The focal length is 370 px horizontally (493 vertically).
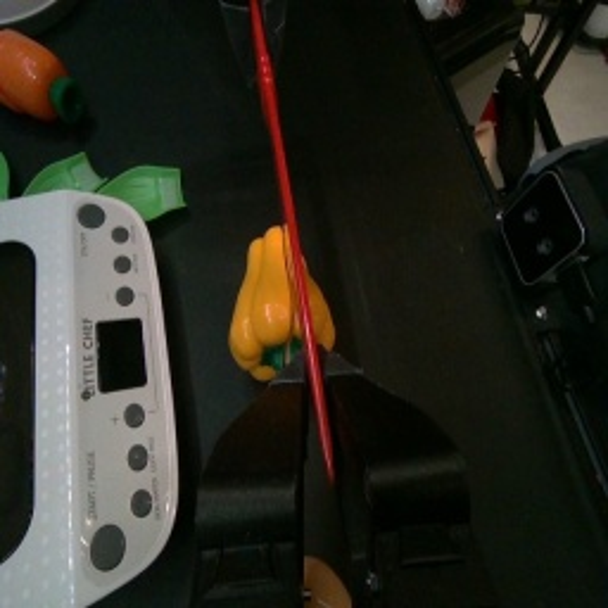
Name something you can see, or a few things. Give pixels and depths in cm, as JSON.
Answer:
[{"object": "carrot", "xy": [36, 74], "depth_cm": 22.5}]

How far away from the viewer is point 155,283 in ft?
0.63

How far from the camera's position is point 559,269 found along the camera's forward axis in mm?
217

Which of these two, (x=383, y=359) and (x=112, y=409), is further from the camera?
(x=383, y=359)

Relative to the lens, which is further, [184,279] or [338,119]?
[338,119]

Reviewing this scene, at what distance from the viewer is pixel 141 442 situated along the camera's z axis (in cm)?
16.2

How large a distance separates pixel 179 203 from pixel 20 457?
0.428 ft

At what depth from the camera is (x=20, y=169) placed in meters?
0.23

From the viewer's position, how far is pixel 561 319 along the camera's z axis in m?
0.23

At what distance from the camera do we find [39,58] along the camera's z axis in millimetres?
227

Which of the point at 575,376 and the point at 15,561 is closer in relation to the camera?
the point at 15,561

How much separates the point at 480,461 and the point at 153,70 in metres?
0.29

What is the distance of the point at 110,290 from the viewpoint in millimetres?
181

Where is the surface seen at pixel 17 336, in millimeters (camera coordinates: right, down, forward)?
(-127, 10, 163)

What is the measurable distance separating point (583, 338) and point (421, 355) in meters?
0.10

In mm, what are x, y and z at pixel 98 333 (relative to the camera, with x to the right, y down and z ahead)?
(-96, 9, 171)

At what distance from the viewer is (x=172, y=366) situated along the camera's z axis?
0.658 feet
